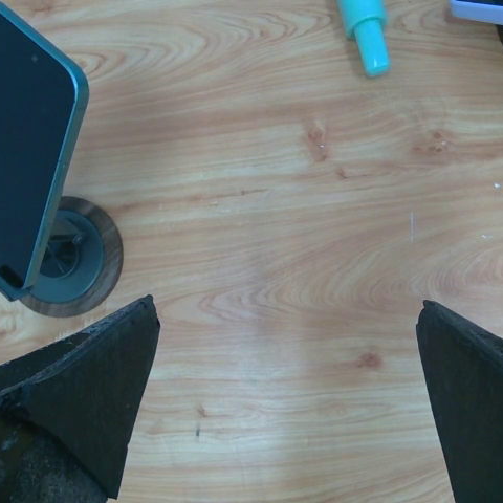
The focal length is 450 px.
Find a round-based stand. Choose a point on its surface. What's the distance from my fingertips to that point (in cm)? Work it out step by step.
Where the fingertips would meet: pixel (286, 309), depth ~ 14.9 cm
Round-based stand: pixel (81, 269), depth ~ 34.0 cm
Ahead = object depth - fingertip depth = 34.0 - 14.9 = 19.1 cm
Right of the fingertips ~ -15.7 cm
Down from the fingertips ~ -0.7 cm
Total distance = sqrt(ahead**2 + right**2 + down**2) = sqrt(19.1**2 + (-15.7)**2 + (-0.7)**2) = 24.7 cm
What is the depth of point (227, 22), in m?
0.360
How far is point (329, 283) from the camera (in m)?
0.340
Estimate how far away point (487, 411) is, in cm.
9.8
